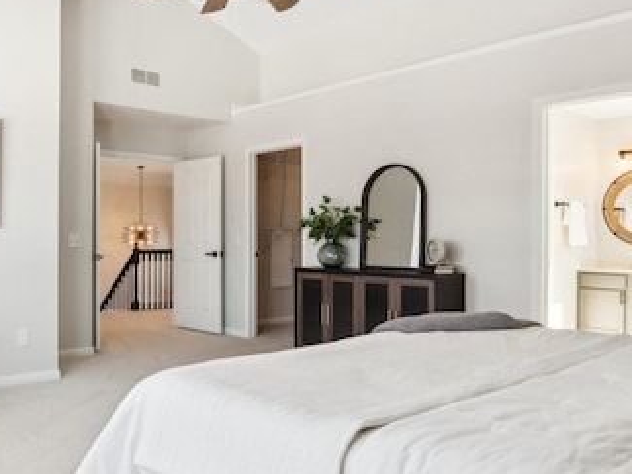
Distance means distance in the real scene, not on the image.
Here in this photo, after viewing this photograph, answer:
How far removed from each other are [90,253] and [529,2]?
13.8 ft

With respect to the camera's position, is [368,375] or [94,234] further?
[94,234]

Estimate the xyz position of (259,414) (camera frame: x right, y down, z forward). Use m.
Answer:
(-0.14, 0.41, 1.49)

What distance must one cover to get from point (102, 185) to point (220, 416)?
10.9 m

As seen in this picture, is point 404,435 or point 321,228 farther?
point 321,228

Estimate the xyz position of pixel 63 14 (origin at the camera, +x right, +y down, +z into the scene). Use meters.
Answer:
(-2.26, -2.00, 5.38)

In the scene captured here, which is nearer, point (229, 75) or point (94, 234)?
point (94, 234)

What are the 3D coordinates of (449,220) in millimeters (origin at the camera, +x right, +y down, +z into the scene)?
(1012, -133, 5357)

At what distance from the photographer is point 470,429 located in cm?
138

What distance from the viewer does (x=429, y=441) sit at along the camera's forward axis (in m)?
1.30

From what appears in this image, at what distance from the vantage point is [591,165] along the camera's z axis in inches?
259

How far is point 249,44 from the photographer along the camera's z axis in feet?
22.8

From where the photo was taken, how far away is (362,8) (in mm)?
6070

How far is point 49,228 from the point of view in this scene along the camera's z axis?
463 centimetres

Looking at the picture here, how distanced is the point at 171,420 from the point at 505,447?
80cm

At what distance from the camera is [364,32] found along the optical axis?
243 inches

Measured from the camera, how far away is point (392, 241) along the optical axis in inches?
224

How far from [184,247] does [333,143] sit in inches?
93.0

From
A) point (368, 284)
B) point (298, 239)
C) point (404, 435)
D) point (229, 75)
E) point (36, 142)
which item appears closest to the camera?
point (404, 435)

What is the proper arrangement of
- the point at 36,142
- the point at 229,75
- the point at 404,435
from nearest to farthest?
the point at 404,435 < the point at 36,142 < the point at 229,75

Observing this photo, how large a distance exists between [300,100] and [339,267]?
1.73 m

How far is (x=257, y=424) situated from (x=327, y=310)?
4.22 meters

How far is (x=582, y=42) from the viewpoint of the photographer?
185 inches
